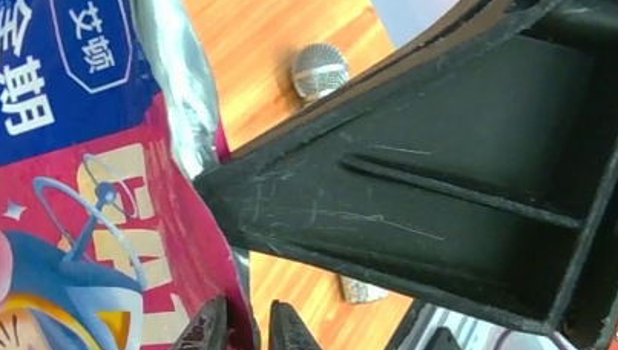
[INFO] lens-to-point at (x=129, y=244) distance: 18 cm
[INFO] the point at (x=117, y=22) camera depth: 18 cm
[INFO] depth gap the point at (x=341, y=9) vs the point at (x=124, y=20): 52 cm
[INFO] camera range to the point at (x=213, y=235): 14 cm
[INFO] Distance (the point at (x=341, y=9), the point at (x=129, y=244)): 55 cm
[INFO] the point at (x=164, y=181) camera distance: 16 cm
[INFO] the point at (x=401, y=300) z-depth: 68 cm
